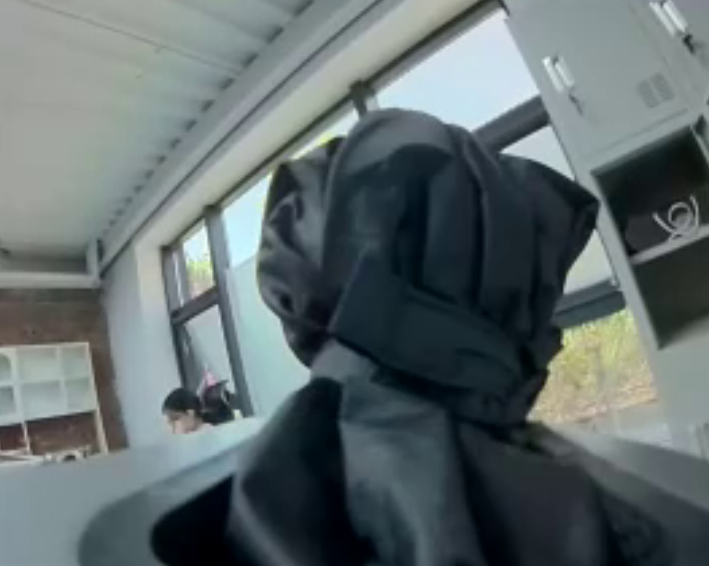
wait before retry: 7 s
- How far into the scene is the spot at pixel (508, 95), counting from the camera?
- approximately 1.63 m
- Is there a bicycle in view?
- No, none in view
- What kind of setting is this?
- Indoor room with large windows
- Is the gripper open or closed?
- I can't tell, since no gripper jaws are clearly visible in this shot.
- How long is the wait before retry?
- 7 s
- How far off is the spot at pixel (403, 9) from whoever took this picture?
- approximately 1.62 m
- Is the locker at (696, 235) more distant from the camera than 1.6 m?
- no
